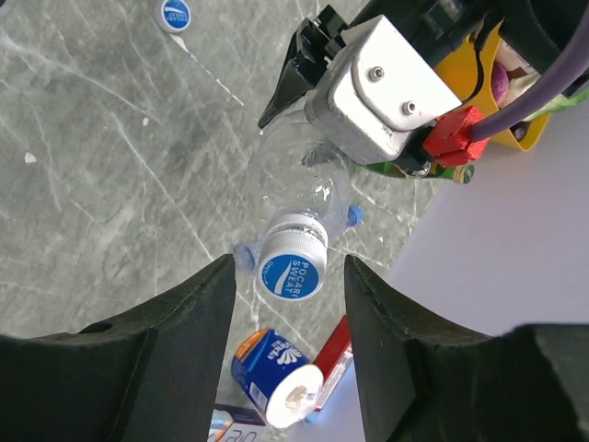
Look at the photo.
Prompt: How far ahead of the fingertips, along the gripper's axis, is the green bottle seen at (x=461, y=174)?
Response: 249 mm

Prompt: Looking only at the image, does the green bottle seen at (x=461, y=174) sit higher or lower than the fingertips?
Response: Higher

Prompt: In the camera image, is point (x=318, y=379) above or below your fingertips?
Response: Below

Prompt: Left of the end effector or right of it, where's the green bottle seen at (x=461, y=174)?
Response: Right

